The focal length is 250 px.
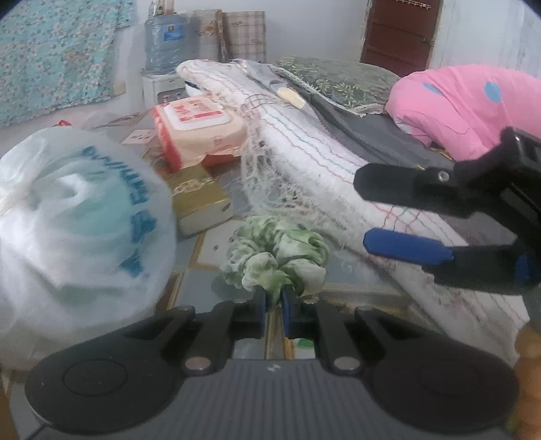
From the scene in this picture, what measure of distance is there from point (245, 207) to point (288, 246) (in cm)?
11.4

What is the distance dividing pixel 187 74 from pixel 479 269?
53.3 cm

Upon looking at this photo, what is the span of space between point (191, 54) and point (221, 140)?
148.1cm

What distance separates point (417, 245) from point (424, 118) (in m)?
0.372

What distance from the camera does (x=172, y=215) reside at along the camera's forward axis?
0.663ft

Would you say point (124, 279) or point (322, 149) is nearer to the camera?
point (124, 279)

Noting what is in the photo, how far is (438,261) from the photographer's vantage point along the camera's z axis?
12.9cm

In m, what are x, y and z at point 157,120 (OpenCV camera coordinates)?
(-0.165, -0.152, 0.313)

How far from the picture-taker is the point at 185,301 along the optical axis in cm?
18.0

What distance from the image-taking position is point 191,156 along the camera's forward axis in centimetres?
27.0

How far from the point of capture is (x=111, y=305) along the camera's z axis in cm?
12.8

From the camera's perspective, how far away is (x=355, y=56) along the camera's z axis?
2.039m

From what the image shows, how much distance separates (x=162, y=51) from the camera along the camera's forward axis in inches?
44.79

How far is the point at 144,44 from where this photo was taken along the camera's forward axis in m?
1.152

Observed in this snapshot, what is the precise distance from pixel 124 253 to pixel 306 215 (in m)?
0.162

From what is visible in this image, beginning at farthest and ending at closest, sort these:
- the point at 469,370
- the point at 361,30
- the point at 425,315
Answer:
1. the point at 361,30
2. the point at 425,315
3. the point at 469,370

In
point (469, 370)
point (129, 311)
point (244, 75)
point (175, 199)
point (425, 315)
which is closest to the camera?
point (469, 370)

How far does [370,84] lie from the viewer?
1.661 ft

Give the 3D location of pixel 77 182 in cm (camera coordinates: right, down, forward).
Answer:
(-12.9, -2.9, 13.0)

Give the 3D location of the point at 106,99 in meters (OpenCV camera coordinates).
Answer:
(-1.091, -0.832, 1.236)

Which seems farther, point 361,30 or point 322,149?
point 361,30

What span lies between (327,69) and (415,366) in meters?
0.607

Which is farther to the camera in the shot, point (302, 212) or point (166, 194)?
point (302, 212)
